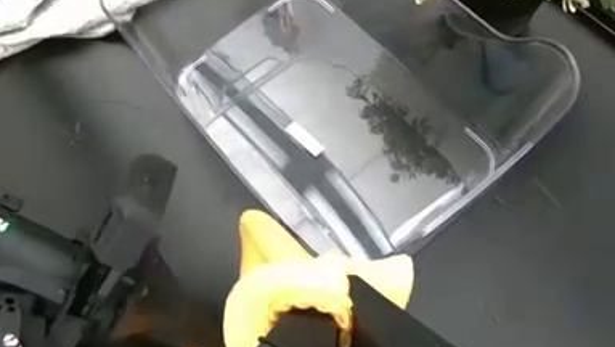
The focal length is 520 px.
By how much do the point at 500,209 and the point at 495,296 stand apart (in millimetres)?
60

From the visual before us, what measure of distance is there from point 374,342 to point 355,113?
328mm

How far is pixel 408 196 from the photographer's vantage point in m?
0.36

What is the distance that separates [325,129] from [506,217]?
14.1 centimetres

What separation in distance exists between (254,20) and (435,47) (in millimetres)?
148

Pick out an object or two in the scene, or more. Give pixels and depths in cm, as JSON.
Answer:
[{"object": "orange towel", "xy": [305, 302], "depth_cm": 8.6}]

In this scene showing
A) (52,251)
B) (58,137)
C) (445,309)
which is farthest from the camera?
(58,137)

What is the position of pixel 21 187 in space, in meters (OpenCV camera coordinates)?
(-0.224, 0.011, 0.396)

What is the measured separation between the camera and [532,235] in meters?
0.35

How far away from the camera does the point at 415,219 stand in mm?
356

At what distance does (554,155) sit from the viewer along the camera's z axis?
37.0 cm

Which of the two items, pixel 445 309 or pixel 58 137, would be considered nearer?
pixel 445 309

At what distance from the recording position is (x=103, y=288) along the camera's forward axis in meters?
0.22

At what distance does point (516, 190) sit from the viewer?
36.1 centimetres

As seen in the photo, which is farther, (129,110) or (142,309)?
(129,110)

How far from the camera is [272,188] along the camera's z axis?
1.228ft

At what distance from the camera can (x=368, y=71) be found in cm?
40.8

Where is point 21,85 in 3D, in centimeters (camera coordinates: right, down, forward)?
(-24.4, -7.5, 43.6)
